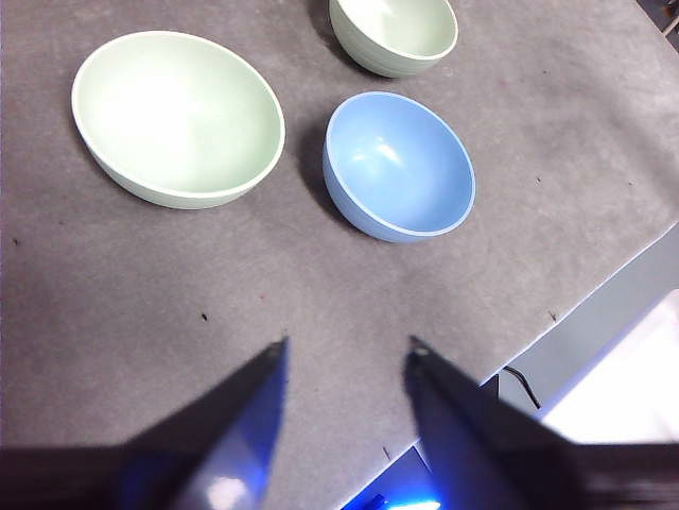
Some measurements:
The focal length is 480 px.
Is there a green bowl in this image? Reply YES or NO.
YES

sideways move needed to align with the blue bowl near (400,164), in m? Answer in a sentence.
It comes to 0.05 m right.

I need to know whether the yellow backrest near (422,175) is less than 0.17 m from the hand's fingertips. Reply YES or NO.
I don't see the yellow backrest anywhere in the frame.

